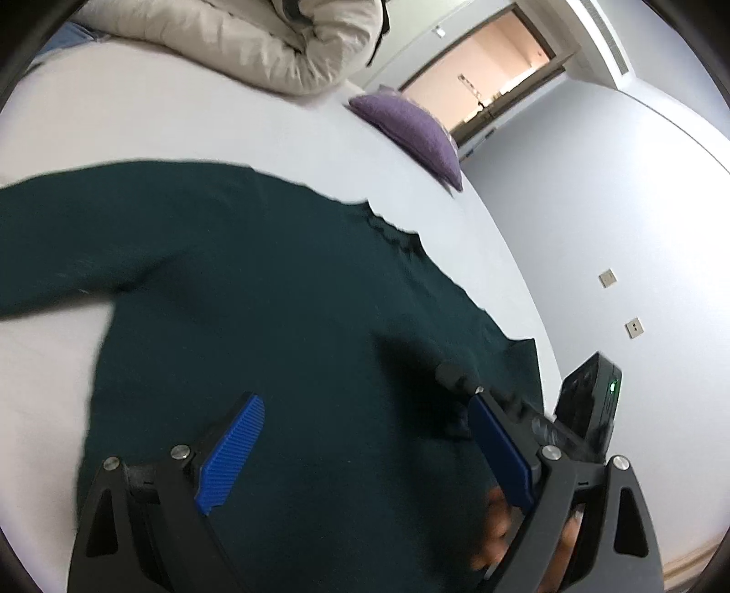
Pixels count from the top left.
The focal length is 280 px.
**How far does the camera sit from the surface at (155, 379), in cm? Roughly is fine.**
Depth: 12 cm.

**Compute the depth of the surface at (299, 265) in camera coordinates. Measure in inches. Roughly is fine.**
Roughly 9 in.

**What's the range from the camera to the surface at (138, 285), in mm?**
Roughly 132 mm from the viewpoint.

